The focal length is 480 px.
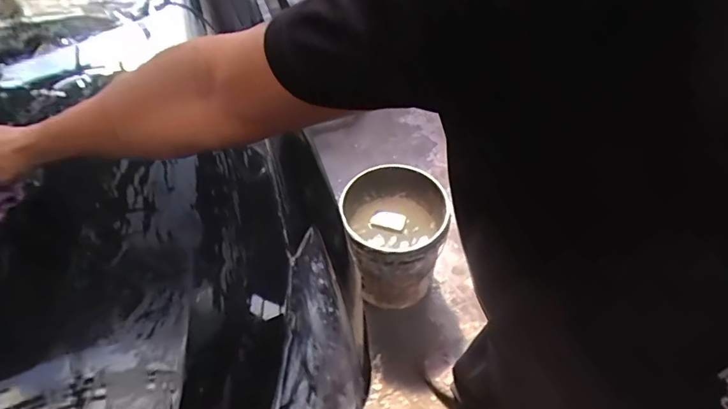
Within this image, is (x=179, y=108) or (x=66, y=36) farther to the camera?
(x=66, y=36)

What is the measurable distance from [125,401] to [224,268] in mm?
189

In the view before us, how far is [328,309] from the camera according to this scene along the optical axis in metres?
0.694

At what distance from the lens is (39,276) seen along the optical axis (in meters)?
0.574

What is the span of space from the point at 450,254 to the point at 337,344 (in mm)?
926

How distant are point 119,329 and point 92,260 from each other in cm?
9.4

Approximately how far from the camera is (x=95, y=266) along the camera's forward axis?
591 mm

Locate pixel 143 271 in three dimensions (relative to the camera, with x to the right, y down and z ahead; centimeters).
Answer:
(-27.7, 8.5, 60.0)

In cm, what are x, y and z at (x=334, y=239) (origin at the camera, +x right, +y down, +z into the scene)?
(-7.2, 8.6, 117.9)

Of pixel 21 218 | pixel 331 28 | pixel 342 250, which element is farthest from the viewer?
pixel 342 250

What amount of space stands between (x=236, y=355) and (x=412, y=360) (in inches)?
34.11

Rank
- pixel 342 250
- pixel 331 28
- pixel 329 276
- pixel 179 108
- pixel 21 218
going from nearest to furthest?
pixel 331 28 < pixel 179 108 < pixel 21 218 < pixel 329 276 < pixel 342 250

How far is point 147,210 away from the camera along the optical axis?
0.638 meters

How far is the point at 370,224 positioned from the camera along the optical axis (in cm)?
137.9

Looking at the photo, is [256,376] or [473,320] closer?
[256,376]

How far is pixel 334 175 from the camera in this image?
1.709 m

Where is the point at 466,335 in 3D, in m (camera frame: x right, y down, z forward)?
(0.305, 0.388, 1.412)

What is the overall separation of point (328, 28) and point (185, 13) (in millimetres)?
673

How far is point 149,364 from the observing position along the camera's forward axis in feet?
1.841

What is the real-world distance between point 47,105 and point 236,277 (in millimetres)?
390

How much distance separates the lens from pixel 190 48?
374mm

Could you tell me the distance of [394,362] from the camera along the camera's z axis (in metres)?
1.364
